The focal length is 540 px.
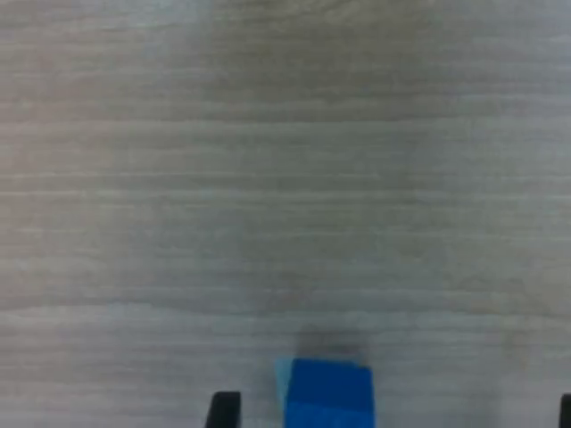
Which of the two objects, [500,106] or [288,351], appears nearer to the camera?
[500,106]

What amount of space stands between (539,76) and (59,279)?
0.518 ft

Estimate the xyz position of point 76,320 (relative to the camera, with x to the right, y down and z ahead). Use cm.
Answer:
(-7.0, 3.5, 18.4)

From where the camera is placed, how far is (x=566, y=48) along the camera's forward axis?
0.15m

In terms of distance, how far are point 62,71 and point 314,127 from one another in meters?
0.08

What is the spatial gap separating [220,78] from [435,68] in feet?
0.20

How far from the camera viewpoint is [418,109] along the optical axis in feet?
0.51

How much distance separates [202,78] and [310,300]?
75mm

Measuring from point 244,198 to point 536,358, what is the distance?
0.10 meters

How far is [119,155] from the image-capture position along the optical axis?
16.9 centimetres

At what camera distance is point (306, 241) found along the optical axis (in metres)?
0.17

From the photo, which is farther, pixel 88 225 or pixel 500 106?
pixel 88 225

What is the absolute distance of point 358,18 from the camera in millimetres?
152

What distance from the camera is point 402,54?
0.15m

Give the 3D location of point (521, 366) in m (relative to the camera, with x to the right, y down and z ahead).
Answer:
(0.073, 0.047, 0.170)

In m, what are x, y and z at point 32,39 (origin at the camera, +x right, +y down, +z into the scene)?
(-0.075, -0.052, 0.163)

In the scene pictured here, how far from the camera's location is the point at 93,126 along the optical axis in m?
0.17

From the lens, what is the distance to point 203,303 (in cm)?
17.7

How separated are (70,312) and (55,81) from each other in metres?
0.07

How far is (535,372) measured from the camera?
0.559ft
